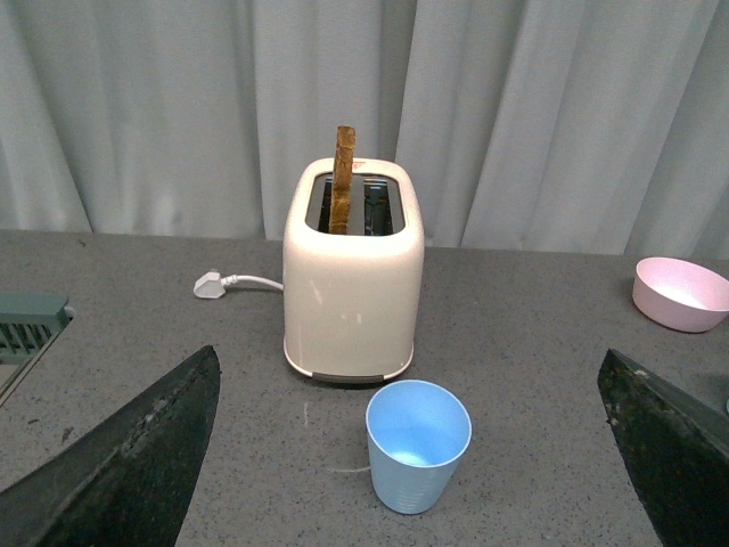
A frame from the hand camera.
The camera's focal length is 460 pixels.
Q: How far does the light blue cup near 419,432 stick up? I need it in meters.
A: It's 0.080 m tall.
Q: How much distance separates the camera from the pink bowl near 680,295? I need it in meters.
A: That's 0.639 m.
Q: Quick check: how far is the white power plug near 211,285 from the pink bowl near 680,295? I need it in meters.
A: Close to 0.646 m.
